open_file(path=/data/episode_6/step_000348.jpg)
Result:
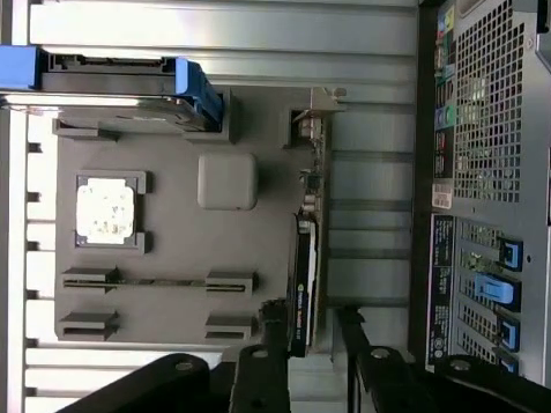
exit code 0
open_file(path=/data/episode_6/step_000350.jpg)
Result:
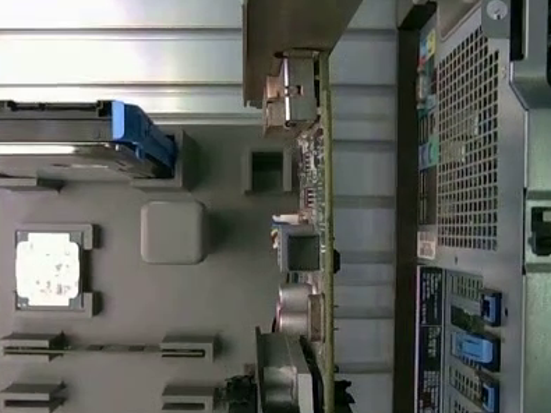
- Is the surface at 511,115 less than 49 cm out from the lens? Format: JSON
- {"answer": true}
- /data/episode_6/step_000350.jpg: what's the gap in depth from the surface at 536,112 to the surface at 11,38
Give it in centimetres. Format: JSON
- {"answer_cm": 17.1}
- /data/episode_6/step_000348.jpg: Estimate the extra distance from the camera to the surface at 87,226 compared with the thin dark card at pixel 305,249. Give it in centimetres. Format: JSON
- {"answer_cm": 6.0}
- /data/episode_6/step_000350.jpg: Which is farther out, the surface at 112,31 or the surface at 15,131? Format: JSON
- {"answer": "surface at 112,31"}
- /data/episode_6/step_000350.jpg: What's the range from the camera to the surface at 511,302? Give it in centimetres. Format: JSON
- {"answer_cm": 23.7}
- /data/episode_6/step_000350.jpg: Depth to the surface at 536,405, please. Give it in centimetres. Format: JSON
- {"answer_cm": 22.4}
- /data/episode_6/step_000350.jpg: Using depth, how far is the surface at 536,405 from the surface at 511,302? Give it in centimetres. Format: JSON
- {"answer_cm": 4.3}
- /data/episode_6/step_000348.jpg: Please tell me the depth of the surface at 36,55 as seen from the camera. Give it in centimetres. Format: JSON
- {"answer_cm": 20.9}
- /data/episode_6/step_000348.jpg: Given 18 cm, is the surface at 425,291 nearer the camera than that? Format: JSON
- {"answer": false}
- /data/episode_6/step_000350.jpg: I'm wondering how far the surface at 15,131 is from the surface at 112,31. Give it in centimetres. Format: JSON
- {"answer_cm": 18.5}
